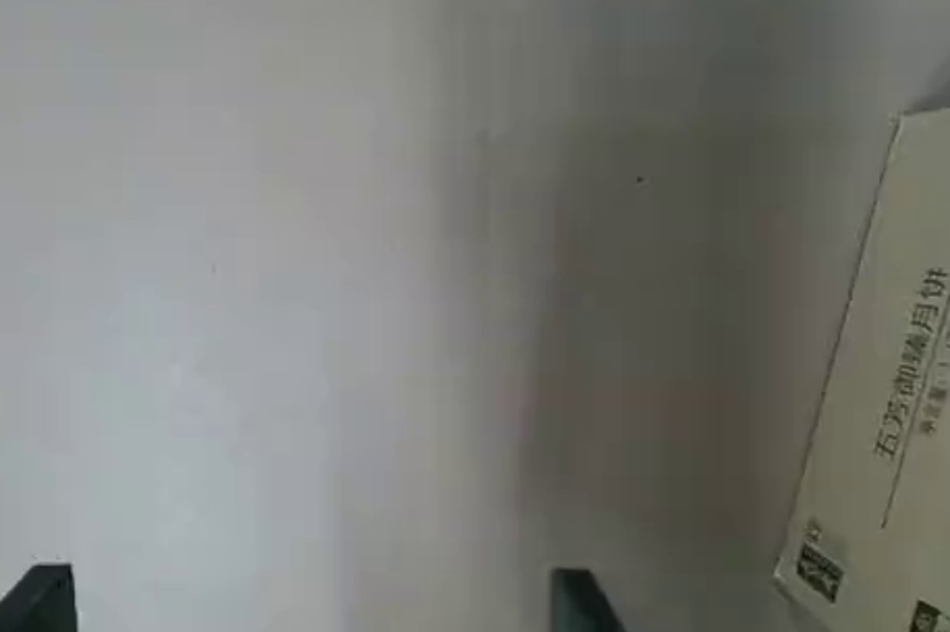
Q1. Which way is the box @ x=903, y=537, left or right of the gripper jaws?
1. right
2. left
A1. 1

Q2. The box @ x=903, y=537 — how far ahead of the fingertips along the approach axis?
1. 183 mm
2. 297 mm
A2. 2

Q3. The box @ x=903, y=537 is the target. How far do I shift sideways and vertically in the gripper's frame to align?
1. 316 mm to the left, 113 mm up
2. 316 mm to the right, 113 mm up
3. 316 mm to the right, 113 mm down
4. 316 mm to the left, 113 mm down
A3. 3

